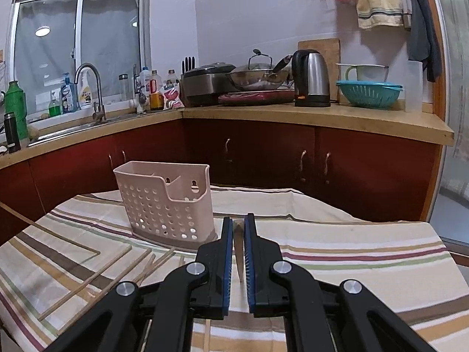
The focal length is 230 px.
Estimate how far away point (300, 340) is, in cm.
4.7
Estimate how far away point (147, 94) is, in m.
1.374
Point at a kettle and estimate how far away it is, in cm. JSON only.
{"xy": [309, 66], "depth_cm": 75.8}
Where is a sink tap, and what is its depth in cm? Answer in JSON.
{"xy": [99, 117], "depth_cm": 117.0}
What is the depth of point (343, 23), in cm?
92.0
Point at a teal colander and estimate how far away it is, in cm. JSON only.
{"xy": [362, 93], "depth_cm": 76.3}
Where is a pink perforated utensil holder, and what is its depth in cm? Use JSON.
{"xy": [167, 198], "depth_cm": 35.0}
